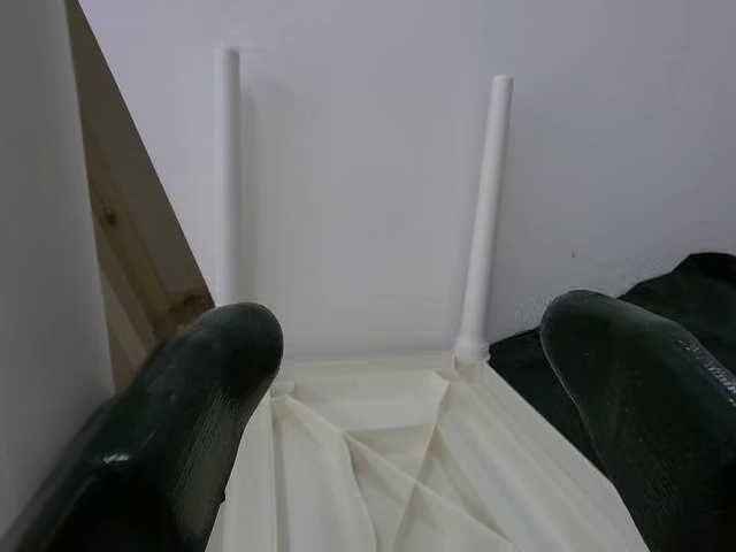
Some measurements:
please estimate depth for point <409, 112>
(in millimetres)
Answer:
511mm
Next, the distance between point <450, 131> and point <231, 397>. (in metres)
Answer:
0.494m
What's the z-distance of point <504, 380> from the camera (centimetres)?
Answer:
56.9cm
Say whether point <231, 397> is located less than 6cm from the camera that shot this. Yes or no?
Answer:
no
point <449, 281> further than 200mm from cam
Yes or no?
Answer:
yes
